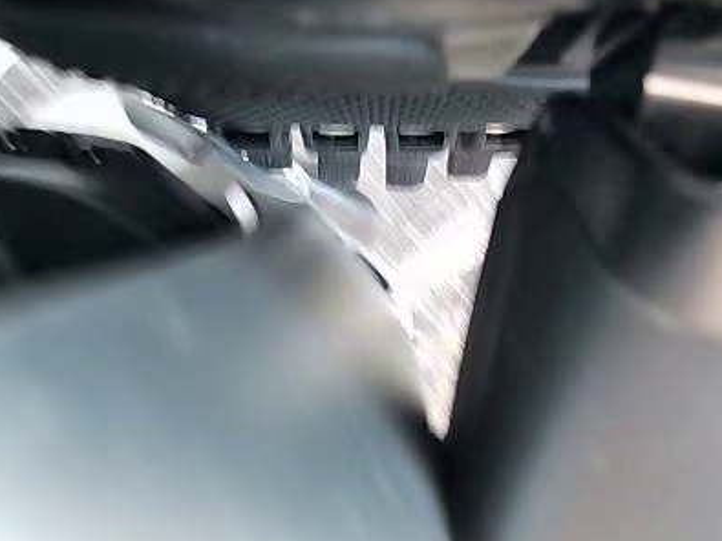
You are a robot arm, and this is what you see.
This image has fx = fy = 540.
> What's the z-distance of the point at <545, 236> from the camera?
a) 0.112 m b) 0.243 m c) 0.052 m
c
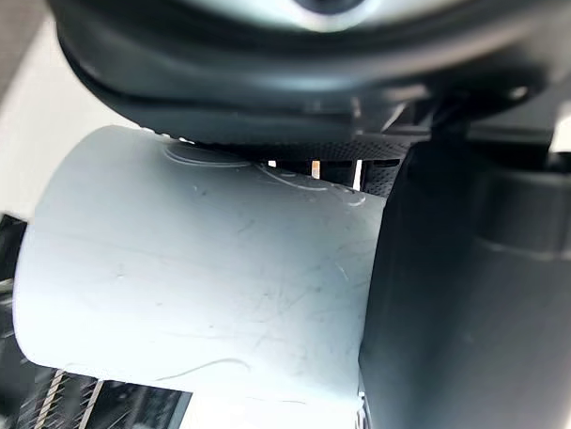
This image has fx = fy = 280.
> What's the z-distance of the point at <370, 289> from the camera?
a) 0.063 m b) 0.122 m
a
